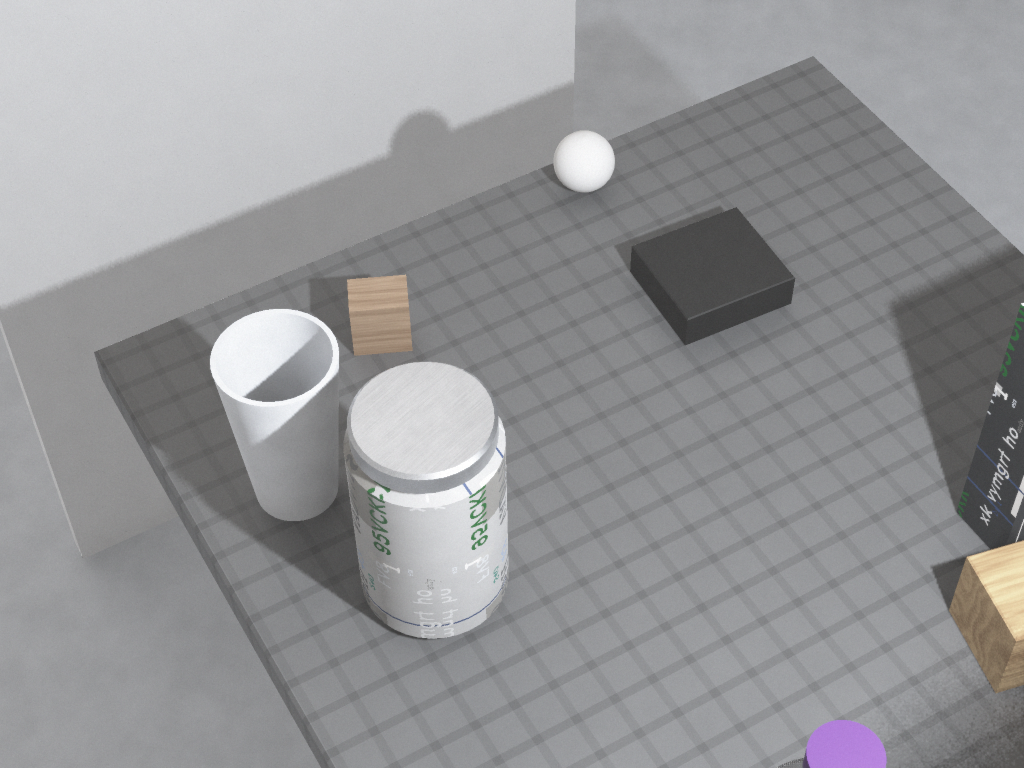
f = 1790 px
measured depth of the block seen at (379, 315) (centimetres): 105.5
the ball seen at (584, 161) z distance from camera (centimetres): 113.8
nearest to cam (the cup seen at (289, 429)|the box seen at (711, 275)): cup
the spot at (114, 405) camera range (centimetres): 163.0
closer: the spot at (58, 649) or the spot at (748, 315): spot at (748, 315)
